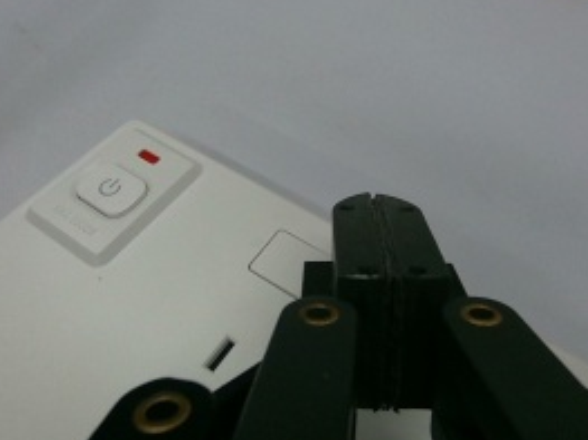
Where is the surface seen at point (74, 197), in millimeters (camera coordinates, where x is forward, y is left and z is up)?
(130, 57, 6)

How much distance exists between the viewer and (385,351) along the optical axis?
0.260ft

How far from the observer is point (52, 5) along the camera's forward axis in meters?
0.227

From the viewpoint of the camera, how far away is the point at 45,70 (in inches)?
7.87

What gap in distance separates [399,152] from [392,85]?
0.117 feet

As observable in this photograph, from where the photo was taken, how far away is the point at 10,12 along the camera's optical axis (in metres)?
0.224

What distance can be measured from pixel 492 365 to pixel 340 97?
0.471ft

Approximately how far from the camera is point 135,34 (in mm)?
212

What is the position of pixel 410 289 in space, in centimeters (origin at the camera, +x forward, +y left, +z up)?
(7.7, -1.9, -1.1)

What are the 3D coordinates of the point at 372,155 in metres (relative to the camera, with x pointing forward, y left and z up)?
(0.169, -0.028, 0.023)

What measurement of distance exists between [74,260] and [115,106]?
8.6cm

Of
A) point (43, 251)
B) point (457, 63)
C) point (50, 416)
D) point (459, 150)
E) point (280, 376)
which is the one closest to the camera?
point (280, 376)

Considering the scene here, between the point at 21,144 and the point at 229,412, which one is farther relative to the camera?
the point at 21,144

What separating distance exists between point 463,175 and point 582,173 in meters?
0.042

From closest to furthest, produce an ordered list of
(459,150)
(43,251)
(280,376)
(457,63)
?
(280,376) → (43,251) → (459,150) → (457,63)

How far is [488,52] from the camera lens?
200 mm

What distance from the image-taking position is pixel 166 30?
214 millimetres

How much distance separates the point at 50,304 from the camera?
0.115 m

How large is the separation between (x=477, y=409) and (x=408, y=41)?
18.0cm

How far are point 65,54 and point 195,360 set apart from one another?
0.158m

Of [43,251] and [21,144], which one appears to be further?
[21,144]

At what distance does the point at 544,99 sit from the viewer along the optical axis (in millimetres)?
183

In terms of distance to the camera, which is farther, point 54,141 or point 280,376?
point 54,141
